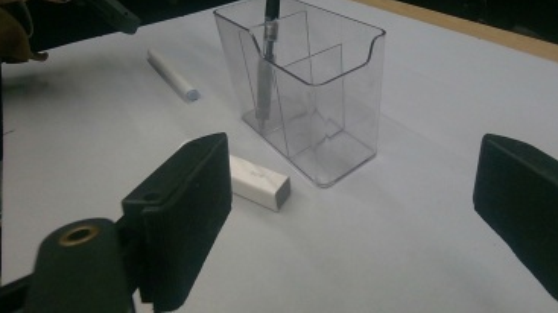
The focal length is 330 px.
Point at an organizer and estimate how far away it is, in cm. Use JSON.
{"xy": [313, 93], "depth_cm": 18.6}
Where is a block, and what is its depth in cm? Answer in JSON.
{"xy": [256, 183], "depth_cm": 21.9}
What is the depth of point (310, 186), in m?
0.243
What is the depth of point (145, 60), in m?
0.433
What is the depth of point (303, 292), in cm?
18.1
